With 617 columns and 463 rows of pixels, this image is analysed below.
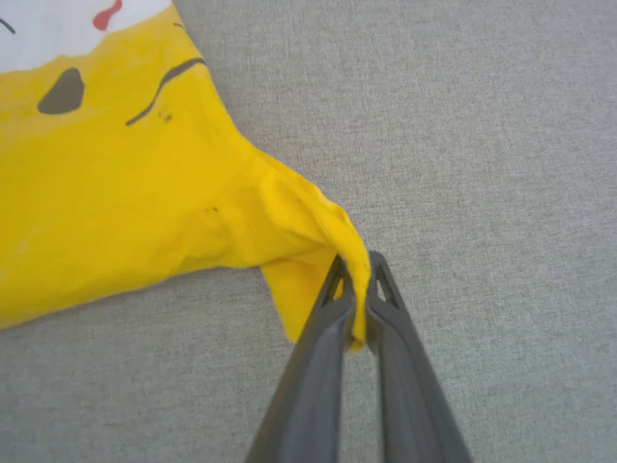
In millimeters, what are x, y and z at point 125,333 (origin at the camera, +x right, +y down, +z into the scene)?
(-83, 47, 154)

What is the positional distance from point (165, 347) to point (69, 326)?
4.7 centimetres

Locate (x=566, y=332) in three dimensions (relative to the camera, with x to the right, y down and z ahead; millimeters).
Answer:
(129, 51, 142)

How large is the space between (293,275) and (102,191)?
0.10 meters

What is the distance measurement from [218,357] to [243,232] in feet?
0.19

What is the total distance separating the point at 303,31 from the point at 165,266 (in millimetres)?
149

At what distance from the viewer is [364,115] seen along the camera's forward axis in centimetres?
17.5

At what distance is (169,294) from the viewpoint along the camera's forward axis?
15.6cm

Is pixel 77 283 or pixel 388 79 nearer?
pixel 77 283

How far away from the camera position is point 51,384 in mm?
149

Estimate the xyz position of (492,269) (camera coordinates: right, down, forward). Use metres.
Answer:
(0.094, 0.019, 0.153)

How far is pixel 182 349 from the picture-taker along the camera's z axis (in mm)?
150

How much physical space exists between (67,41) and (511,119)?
255 mm

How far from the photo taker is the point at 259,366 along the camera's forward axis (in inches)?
5.72

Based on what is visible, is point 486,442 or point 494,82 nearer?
point 486,442

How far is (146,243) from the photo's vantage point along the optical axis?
0.477 ft

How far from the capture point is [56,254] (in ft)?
0.48

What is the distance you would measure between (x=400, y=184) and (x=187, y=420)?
149 millimetres

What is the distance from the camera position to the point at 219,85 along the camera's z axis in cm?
18.4

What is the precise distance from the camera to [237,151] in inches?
5.67

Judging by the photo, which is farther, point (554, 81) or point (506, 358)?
point (554, 81)
